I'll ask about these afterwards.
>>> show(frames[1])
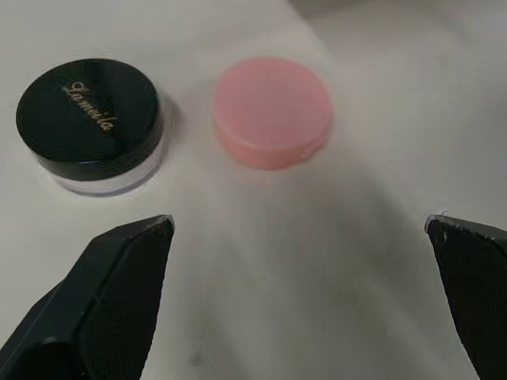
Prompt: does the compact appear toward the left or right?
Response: left

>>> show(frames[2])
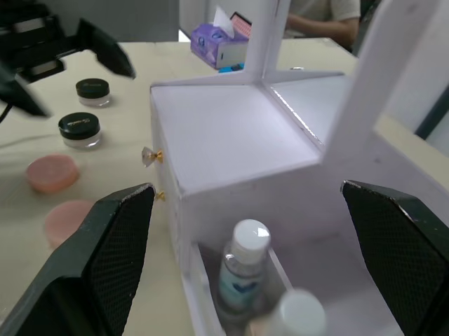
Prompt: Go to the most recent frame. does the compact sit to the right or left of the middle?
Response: left

